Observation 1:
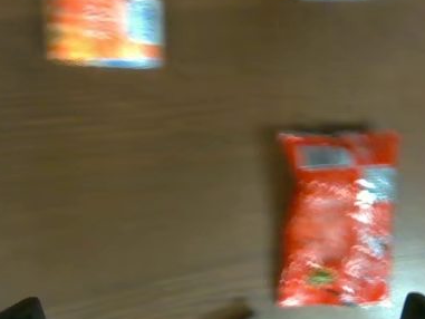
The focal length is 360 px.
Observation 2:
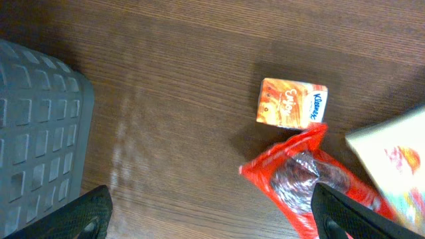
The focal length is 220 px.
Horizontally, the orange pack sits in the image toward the right.
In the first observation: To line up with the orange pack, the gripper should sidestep left.
